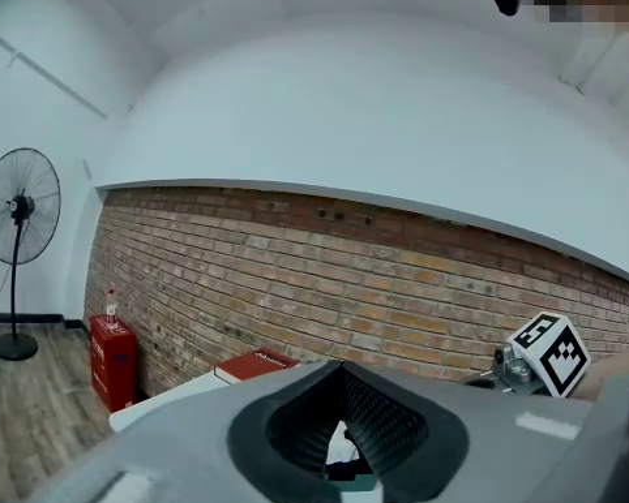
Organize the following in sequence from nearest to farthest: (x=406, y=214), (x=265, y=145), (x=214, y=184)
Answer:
(x=406, y=214) < (x=265, y=145) < (x=214, y=184)

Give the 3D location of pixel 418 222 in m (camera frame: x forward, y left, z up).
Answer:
(0.712, -0.406, 0.122)

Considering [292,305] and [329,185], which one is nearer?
[329,185]

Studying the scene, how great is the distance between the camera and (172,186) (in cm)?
113.1

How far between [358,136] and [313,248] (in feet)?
1.57

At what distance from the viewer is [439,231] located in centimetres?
68.3

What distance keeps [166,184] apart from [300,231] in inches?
36.20

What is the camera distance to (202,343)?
0.84 meters

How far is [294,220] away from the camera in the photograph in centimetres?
84.5

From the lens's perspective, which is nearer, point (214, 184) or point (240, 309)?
point (240, 309)

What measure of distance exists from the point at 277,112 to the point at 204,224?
0.66 metres

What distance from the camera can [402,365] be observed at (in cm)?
61.1

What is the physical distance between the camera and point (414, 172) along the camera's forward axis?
0.62 meters

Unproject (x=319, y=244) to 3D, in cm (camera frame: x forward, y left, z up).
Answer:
(79.5, -1.8, 2.9)

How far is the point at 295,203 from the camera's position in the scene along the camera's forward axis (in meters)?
0.86

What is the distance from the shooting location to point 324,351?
696 mm

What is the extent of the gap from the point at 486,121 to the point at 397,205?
1.931 ft

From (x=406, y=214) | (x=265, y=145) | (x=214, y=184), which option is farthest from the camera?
(x=214, y=184)

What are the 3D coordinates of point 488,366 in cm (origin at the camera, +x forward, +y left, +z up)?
(51.4, -66.8, -44.1)

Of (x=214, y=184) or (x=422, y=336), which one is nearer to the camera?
(x=422, y=336)

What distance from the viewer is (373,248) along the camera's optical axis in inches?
28.96

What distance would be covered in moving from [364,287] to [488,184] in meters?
0.61

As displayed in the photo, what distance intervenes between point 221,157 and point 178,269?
2.039 ft
